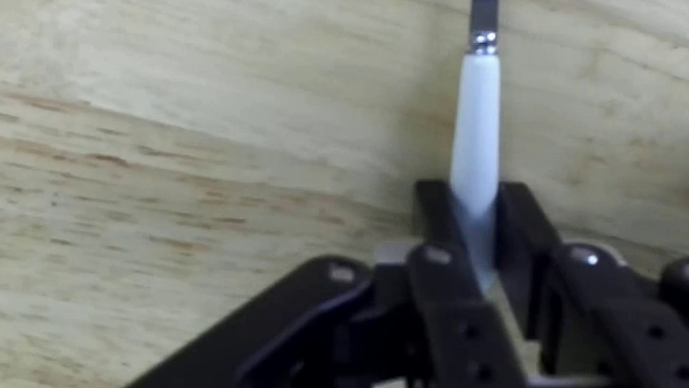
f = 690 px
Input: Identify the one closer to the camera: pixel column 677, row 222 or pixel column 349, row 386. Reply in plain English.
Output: The closer one is pixel column 349, row 386.
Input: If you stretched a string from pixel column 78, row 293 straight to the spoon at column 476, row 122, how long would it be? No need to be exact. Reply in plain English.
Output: 11 centimeters
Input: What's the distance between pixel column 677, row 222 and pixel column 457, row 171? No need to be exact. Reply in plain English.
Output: That's roughly 6 centimeters.
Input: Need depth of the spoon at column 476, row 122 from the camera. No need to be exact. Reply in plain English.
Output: Depth: 16 centimeters.
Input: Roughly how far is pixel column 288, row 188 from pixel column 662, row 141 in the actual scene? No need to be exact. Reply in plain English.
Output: I'd say 9 centimeters.
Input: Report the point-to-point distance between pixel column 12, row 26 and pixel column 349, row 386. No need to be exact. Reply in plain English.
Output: 11 centimeters or so.
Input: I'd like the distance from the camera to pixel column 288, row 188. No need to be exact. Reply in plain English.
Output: Around 17 centimeters.
